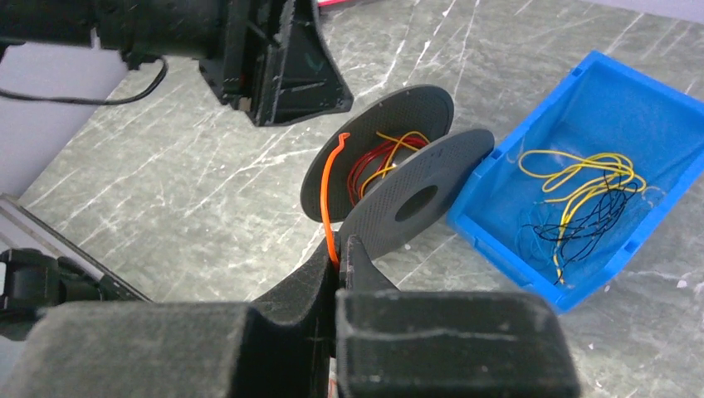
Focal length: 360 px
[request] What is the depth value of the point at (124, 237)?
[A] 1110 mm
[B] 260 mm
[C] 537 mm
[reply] C
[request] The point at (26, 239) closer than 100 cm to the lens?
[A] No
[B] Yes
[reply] B
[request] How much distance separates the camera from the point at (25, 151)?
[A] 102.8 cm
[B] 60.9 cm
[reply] B
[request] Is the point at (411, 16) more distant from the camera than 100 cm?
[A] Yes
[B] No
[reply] B
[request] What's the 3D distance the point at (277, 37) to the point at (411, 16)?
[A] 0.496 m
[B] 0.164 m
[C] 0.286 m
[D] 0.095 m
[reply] A
